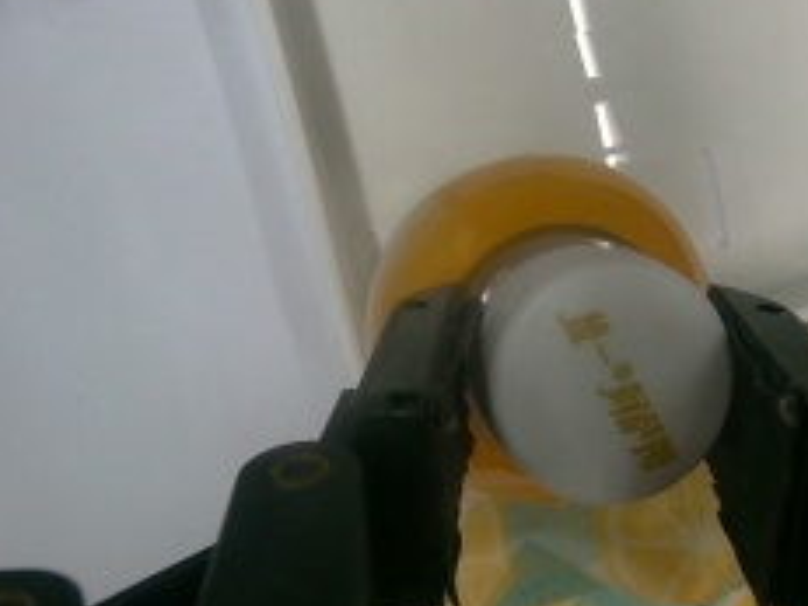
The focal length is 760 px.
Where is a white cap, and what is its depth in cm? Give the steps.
Position in the image: (606, 362)
Opposite edges: (605, 243), (605, 502)
Apparent size = 502 - 243 = 259 px
Physical size ≈ 3.1 cm
Distance = focal length · physical size / apparent size = 760 · 3.1 / 259 = 9.1 cm
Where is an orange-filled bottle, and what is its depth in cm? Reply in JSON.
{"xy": [557, 201], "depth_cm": 13.4}
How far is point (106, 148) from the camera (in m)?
0.23
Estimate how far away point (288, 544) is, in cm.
6.0
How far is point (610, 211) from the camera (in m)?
0.14
